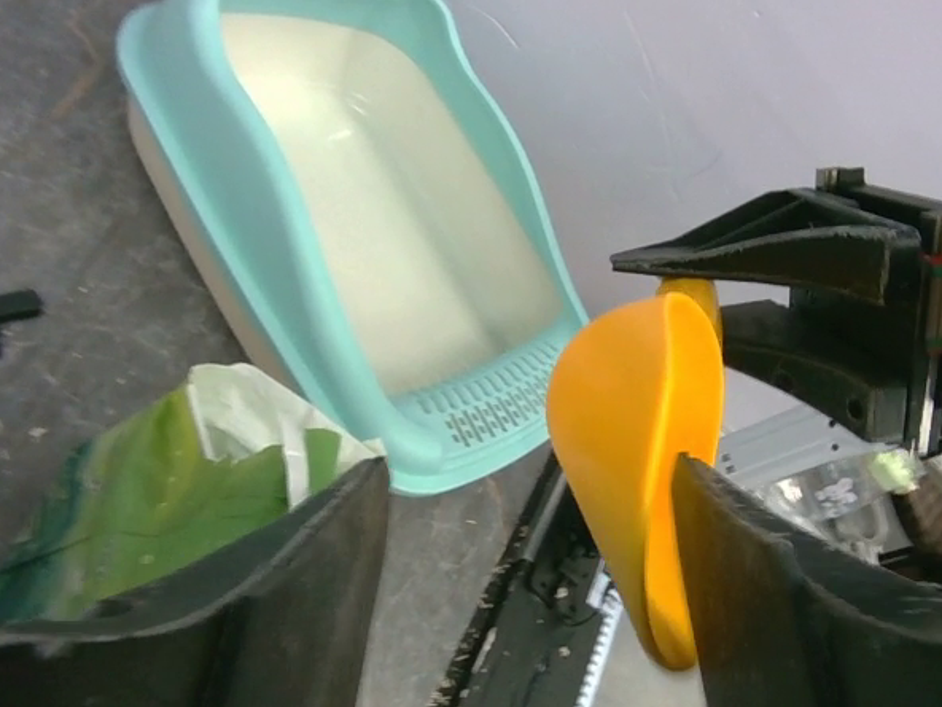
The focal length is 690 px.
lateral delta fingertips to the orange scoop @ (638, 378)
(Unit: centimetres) right: 2.7
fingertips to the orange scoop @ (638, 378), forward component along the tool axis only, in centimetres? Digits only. 3.0
